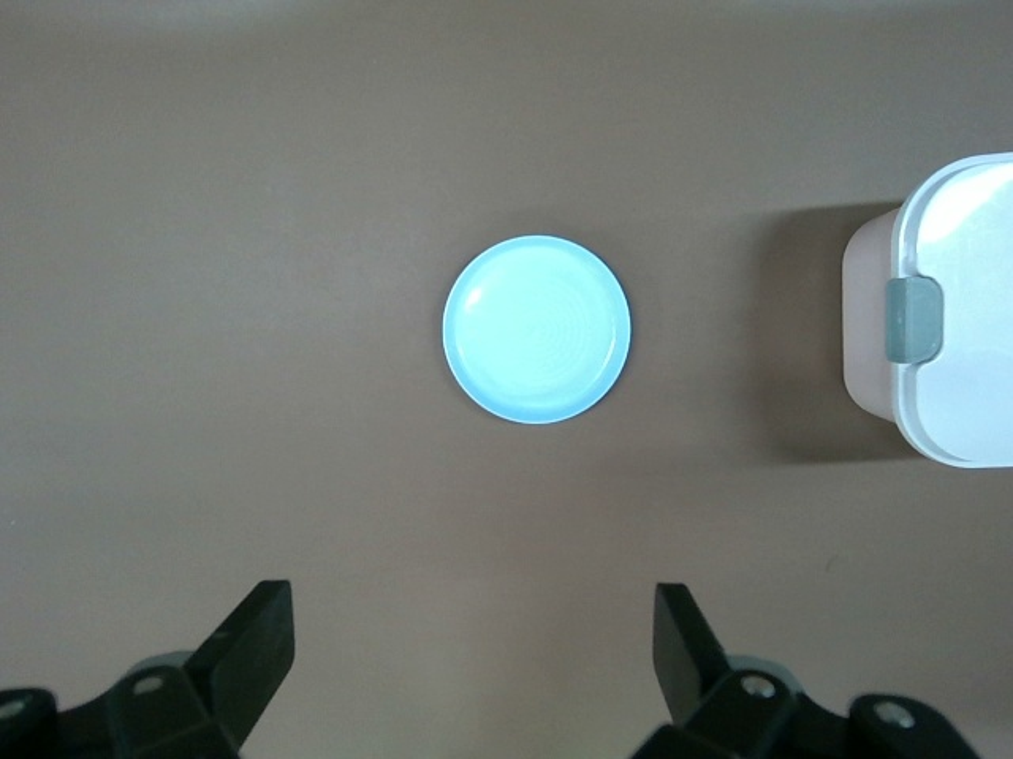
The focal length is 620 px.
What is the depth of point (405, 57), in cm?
60.2
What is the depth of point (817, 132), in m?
0.597
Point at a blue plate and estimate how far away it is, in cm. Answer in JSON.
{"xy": [535, 317], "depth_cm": 61.8}
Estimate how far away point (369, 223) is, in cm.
62.0
